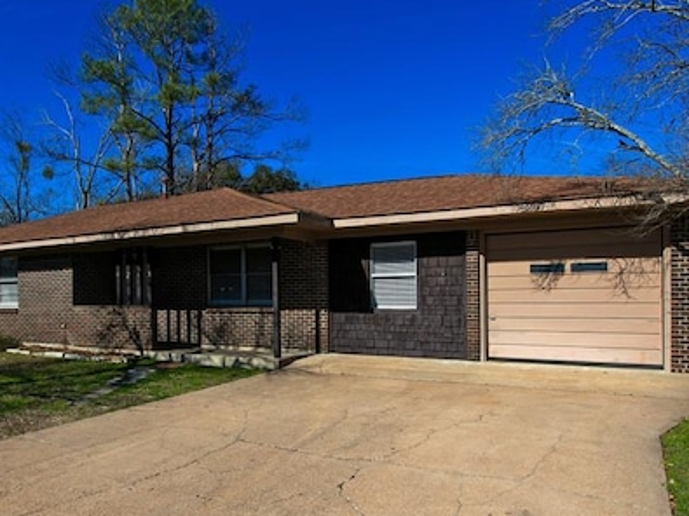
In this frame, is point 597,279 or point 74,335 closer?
point 597,279

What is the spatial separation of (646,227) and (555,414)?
390 cm

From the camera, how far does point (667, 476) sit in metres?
5.18

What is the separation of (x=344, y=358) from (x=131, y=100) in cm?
2330

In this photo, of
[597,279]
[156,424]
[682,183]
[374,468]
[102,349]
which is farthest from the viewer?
[102,349]

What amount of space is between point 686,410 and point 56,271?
42.3 ft

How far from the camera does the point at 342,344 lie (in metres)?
12.4

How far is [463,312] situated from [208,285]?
5.67 m

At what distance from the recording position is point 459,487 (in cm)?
483

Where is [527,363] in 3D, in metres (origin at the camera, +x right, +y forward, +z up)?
(3.03, 10.91, -1.79)

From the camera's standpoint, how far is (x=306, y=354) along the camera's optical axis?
1218 cm

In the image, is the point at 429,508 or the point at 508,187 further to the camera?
the point at 508,187

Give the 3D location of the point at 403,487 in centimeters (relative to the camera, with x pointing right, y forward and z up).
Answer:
(45, 479, -176)

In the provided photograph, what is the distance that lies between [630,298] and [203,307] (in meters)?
8.36

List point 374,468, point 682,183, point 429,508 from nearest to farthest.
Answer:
1. point 429,508
2. point 374,468
3. point 682,183

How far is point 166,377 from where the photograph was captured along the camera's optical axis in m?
10.4

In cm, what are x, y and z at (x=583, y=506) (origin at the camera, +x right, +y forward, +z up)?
(163, 447, -172)

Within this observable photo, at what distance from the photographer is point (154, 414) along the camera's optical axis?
744 cm

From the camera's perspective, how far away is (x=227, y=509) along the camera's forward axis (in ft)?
13.8

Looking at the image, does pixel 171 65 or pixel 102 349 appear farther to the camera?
pixel 171 65

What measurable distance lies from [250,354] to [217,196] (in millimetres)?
4871

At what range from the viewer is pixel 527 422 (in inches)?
278

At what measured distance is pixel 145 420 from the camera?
7040mm
